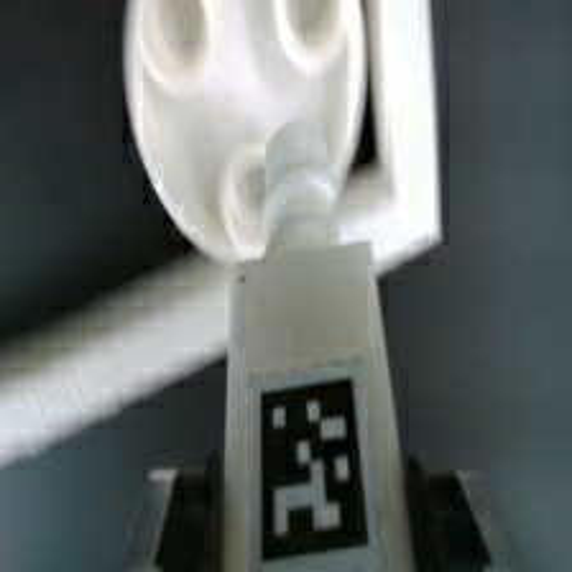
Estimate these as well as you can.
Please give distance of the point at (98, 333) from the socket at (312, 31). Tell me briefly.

Around 137 millimeters, point to point.

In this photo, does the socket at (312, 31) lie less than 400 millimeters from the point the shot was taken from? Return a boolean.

true

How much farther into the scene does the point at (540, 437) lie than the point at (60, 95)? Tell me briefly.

Depth difference is 93 millimeters.

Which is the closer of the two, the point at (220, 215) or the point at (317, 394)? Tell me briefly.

The point at (317, 394) is closer.

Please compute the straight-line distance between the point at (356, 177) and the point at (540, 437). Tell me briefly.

Roughly 187 millimeters in a straight line.

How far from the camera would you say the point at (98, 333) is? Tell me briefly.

It's 209 millimeters away.

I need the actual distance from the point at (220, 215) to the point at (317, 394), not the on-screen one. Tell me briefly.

Close to 131 millimeters.

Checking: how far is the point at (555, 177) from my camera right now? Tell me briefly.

238 millimeters, roughly.

